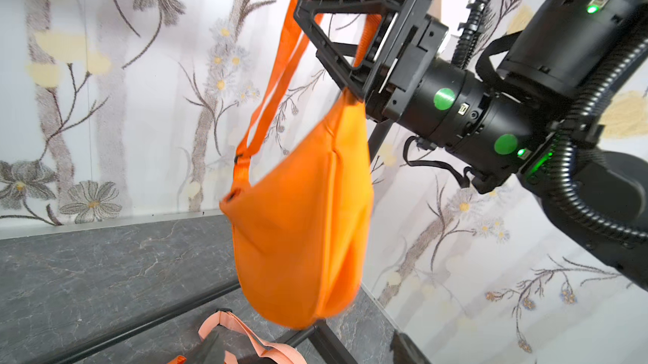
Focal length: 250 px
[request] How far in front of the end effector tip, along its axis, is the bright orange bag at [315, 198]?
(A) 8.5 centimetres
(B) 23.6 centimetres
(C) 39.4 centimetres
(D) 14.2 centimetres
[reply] A
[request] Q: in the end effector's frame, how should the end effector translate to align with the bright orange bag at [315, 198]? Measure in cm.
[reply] Right by 0.5 centimetres, up by 1.5 centimetres.
